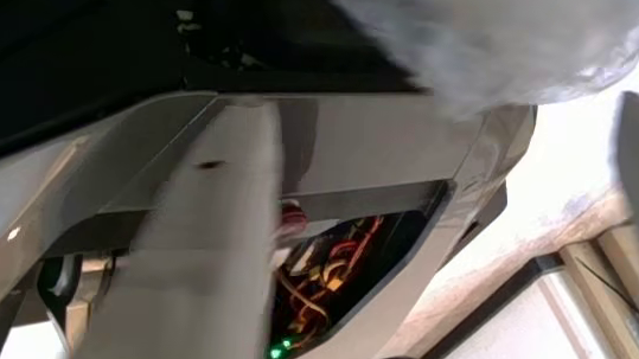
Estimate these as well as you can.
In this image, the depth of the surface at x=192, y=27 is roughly 14.6in.
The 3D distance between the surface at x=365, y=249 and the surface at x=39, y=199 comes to 13.7in.
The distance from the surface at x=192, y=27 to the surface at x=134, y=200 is 3.5in.
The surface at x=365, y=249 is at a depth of 25.7in.
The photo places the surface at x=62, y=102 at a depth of 12.7in.
